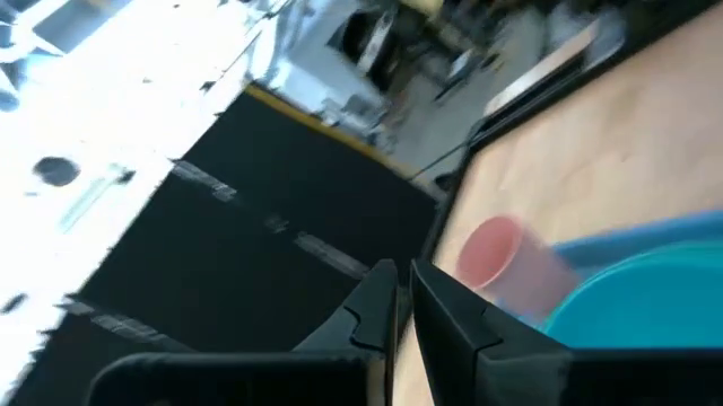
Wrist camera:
Looking at the image, does the cup at [497, 254] sit to the right of the end effector?
yes
How far forward along the tool axis does the cup at [497, 254] sit relative to the gripper's fingertips?
about 8 inches
